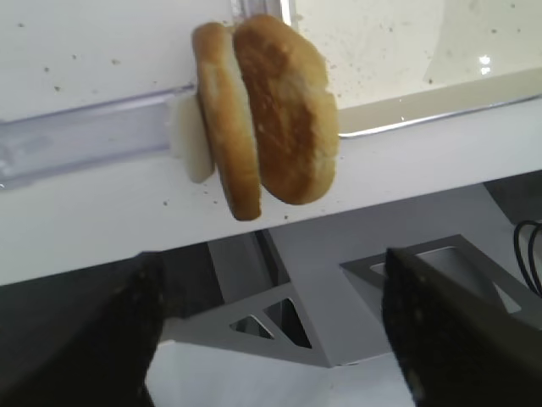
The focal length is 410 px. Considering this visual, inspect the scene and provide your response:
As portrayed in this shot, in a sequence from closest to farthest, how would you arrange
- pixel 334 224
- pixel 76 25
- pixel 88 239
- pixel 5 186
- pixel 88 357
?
pixel 88 357
pixel 76 25
pixel 5 186
pixel 88 239
pixel 334 224

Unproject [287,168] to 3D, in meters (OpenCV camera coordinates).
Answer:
(0.007, -0.007, 0.186)

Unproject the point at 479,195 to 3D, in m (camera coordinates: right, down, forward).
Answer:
(0.286, 0.016, 0.575)

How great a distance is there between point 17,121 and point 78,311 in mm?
178

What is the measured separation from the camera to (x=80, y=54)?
0.213 meters

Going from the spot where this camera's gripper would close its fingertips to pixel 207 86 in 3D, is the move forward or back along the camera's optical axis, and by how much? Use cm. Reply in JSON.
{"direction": "forward", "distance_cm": 2.9}

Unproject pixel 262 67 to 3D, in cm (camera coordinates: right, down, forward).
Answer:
(-0.4, -4.9, 17.5)

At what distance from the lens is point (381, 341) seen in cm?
43.7

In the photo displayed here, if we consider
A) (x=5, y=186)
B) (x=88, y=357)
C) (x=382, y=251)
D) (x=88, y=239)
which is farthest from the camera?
(x=382, y=251)

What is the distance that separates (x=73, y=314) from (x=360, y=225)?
0.509 metres

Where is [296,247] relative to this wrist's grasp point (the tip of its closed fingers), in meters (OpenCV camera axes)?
(0.032, 0.056, 0.433)

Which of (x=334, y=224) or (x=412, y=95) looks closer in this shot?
(x=412, y=95)

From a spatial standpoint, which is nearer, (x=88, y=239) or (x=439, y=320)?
(x=439, y=320)

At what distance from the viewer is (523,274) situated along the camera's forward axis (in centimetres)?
38.7

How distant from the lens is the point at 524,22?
0.776ft

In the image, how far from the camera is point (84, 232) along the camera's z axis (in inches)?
9.95

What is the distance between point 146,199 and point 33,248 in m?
0.074

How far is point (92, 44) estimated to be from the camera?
21.2 cm

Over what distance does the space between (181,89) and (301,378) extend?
0.948ft

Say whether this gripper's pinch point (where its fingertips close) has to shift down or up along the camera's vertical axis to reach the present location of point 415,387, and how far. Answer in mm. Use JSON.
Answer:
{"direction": "down", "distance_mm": 21}

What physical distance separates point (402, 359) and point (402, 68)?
175 millimetres

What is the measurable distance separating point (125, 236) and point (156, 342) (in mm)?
155

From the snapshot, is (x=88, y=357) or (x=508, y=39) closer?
(x=88, y=357)

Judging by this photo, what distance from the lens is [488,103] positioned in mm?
228

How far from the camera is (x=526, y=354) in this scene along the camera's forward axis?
66mm

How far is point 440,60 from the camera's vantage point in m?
0.239

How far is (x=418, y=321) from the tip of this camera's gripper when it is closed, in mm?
41
